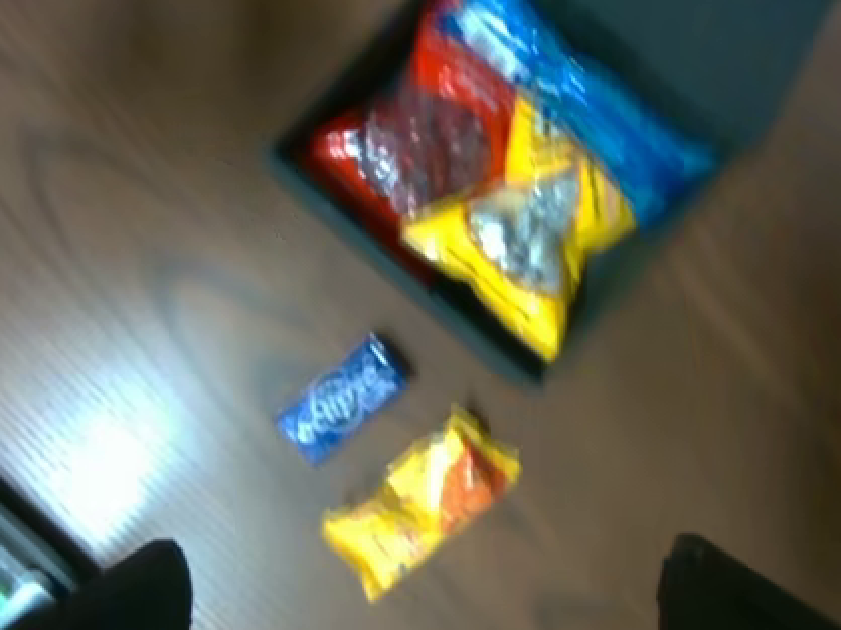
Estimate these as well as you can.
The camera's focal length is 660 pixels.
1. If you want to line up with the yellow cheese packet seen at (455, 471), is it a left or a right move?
Compared with the jaws, the yellow cheese packet seen at (455, 471) is off to the right.
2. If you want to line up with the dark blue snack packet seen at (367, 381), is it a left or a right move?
Compared with the jaws, the dark blue snack packet seen at (367, 381) is off to the left.
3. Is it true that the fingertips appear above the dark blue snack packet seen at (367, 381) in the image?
No.
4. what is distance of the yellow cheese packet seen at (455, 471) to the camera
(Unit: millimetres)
In this image, the depth of the yellow cheese packet seen at (455, 471) is roughly 397 millimetres.
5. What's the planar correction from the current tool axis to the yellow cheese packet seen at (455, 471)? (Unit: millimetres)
To center the yellow cheese packet seen at (455, 471) on the tool axis, the gripper moves 20 millimetres to the right and 162 millimetres down.
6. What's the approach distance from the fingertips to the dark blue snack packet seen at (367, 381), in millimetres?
Ignoring sideways offset, the dark blue snack packet seen at (367, 381) is ahead of the fingertips along the gripper's axis by 283 millimetres.
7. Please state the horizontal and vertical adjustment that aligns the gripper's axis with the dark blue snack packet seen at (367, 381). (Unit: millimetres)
To center the dark blue snack packet seen at (367, 381) on the tool axis, the gripper moves 34 millimetres to the left and 113 millimetres down.
